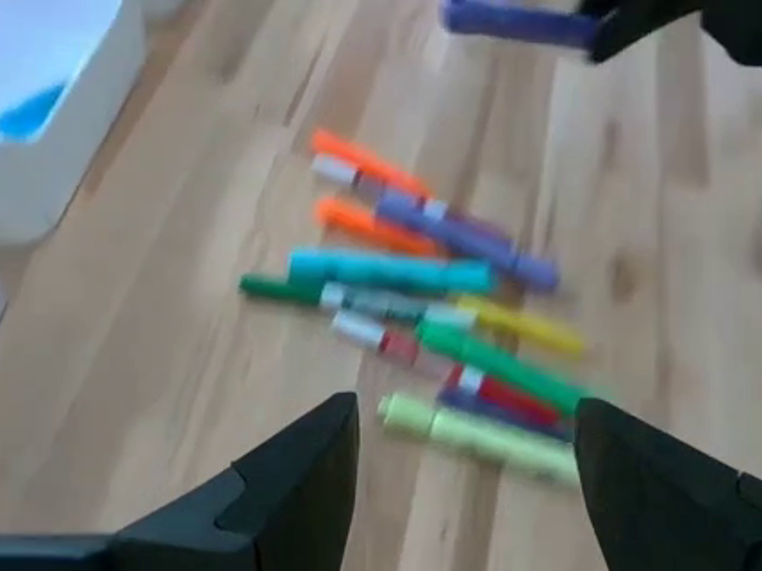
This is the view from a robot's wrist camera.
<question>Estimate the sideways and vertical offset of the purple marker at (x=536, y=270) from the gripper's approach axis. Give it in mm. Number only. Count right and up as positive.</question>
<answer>(+58, -35)</answer>
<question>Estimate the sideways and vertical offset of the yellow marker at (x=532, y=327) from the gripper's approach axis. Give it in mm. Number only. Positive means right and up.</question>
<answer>(+53, -64)</answer>
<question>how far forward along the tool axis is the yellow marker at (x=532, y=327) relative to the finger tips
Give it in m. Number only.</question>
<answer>0.231</answer>
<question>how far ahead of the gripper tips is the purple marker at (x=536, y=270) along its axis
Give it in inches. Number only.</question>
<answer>10.1</answer>
